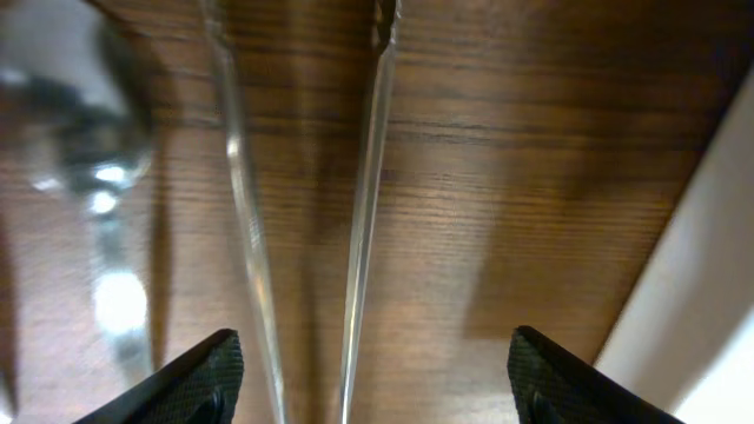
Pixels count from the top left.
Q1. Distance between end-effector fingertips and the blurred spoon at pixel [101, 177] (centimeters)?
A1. 8.5 centimeters

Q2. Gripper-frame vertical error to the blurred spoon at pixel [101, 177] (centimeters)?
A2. 3.6 centimeters up

